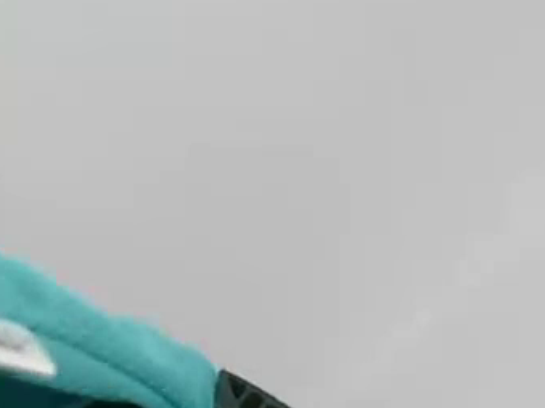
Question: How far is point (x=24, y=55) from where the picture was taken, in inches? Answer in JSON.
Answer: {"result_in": 17.9}

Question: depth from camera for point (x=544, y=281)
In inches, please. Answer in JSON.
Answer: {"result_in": 18.7}

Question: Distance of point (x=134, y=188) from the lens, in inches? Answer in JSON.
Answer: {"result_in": 18.9}

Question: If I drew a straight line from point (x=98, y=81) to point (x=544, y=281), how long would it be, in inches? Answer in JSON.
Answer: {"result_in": 12.4}

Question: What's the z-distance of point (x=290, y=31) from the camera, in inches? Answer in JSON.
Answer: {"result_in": 18.0}

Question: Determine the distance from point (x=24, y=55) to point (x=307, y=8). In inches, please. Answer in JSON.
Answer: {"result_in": 7.0}

